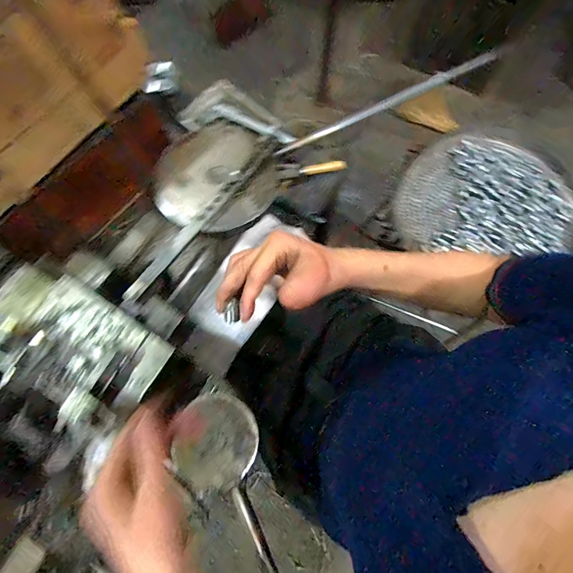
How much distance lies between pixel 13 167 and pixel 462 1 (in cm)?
75.8

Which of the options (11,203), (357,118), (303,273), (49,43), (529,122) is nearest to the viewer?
(303,273)

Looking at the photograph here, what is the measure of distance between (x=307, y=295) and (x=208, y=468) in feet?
0.807

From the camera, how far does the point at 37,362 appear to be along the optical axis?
0.366m

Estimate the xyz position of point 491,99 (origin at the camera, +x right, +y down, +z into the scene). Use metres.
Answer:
(0.441, -0.403, 0.694)

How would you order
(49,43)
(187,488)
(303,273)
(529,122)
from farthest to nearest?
(529,122)
(49,43)
(187,488)
(303,273)

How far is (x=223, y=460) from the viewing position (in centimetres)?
37.3

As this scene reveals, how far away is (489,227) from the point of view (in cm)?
67.1

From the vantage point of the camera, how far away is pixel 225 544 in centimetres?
34.7

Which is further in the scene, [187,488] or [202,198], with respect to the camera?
[202,198]

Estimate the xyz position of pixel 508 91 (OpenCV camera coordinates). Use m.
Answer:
(0.452, -0.397, 0.656)

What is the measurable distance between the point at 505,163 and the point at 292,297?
2.318 feet

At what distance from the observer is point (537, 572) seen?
14.6cm

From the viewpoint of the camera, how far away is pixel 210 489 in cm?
36.7

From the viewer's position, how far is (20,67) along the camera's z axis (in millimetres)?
403

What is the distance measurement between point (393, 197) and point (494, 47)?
305mm

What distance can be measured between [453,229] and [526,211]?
0.154 meters

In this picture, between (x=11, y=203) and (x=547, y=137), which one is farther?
(x=547, y=137)

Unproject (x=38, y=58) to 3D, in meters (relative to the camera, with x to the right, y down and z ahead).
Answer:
(-0.314, -0.288, 0.407)

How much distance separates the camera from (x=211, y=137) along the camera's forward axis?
532mm

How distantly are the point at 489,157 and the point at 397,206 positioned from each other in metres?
0.237

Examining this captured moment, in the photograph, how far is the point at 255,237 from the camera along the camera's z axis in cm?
60.1

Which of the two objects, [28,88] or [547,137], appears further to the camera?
[547,137]
